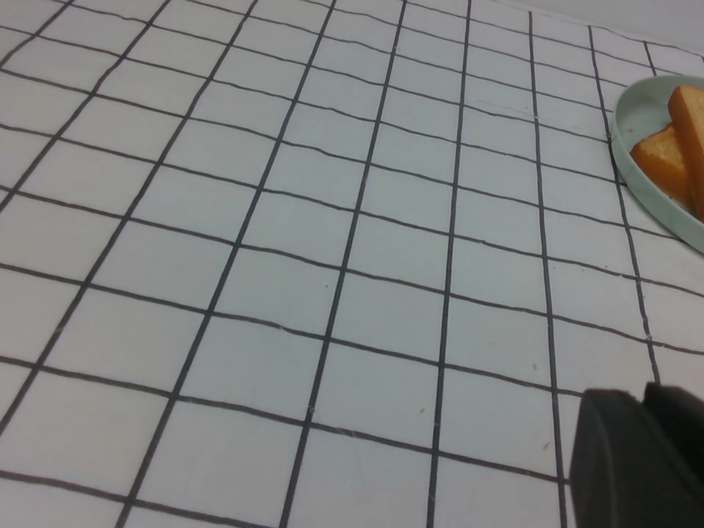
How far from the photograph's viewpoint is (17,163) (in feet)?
0.98

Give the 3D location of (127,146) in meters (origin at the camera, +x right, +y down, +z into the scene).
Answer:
(-0.106, -0.056, 0.320)

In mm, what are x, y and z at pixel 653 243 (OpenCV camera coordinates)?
(159, -11, 344)

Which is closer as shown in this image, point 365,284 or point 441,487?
point 441,487

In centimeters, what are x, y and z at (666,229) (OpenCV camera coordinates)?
(17.0, -1.9, 35.4)

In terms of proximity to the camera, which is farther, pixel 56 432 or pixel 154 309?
pixel 154 309

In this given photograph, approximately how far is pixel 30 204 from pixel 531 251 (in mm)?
226

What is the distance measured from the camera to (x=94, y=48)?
0.37 m

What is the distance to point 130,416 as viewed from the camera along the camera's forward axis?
8.94 inches

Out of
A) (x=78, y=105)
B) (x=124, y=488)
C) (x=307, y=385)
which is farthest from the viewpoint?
(x=78, y=105)

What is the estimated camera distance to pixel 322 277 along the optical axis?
0.936ft

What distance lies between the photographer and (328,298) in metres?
0.28

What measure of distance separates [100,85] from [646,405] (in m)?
0.32

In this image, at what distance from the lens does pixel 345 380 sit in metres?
0.25

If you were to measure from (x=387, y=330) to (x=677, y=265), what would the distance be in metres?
0.17

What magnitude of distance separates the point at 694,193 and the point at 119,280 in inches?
11.32

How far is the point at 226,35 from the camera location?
40.5cm

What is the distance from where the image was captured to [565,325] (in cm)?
29.2

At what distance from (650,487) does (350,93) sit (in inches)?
12.98

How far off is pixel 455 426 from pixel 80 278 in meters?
0.15

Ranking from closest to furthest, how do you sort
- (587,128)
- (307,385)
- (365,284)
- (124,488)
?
(124,488), (307,385), (365,284), (587,128)

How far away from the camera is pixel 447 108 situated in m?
0.40

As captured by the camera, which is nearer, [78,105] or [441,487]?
[441,487]
